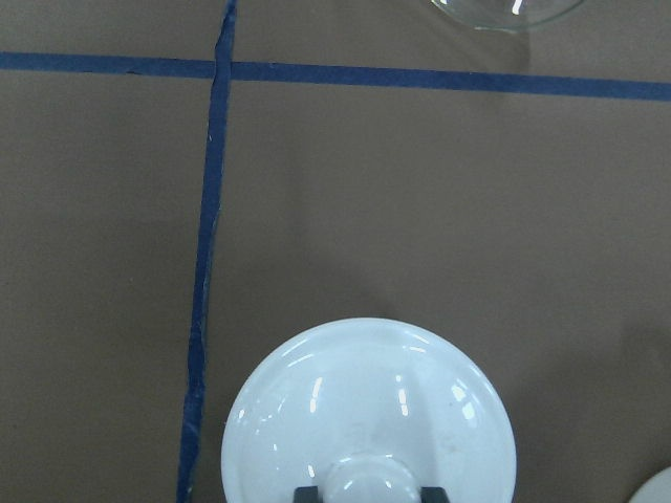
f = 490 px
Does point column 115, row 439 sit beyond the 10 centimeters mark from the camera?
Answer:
yes
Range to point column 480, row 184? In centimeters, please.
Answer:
24.4 centimeters
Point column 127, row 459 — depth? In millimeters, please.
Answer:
236 millimeters
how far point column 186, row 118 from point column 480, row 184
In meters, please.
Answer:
0.154 meters
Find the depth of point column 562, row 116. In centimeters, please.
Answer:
24.7 centimeters
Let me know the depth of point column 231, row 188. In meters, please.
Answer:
0.247 meters
